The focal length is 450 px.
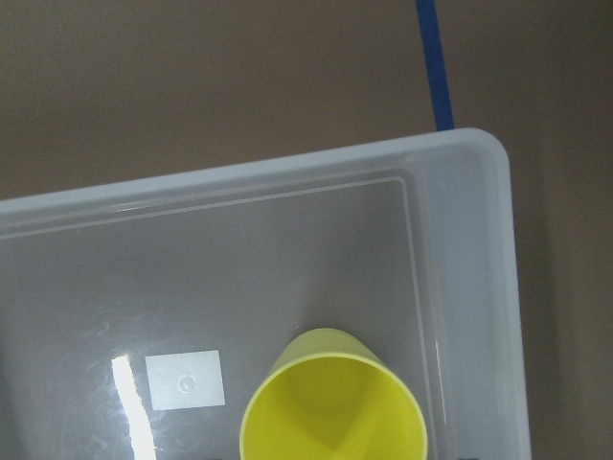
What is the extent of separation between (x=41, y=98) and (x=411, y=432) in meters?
0.262

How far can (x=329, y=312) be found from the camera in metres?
0.264

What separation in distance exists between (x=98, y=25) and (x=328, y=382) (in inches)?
9.40

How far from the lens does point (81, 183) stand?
0.851ft

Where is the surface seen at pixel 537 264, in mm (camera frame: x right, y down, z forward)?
(135, 19, 260)

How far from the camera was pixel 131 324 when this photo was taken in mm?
269

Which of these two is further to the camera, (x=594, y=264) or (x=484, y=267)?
(x=594, y=264)

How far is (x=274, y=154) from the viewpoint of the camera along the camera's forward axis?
0.835ft

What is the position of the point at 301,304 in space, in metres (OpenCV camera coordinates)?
(-0.003, 0.042, 0.264)

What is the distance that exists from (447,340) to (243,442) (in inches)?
5.38

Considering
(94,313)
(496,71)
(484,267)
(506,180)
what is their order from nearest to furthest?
(506,180), (484,267), (496,71), (94,313)

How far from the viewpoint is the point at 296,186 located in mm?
254

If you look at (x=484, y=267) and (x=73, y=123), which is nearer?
(x=484, y=267)

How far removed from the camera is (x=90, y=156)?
257 millimetres

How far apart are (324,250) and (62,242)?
15.4 centimetres

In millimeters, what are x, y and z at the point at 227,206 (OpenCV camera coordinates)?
(-46, -15, 258)

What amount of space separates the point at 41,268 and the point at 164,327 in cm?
8.1

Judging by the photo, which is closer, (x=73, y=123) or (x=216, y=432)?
(x=73, y=123)

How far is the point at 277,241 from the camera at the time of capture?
0.852 ft

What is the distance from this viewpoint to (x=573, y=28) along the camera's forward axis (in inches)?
9.51

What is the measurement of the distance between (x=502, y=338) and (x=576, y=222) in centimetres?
11.5

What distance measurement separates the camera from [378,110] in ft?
0.821

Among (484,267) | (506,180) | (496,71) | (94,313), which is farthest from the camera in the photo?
(94,313)
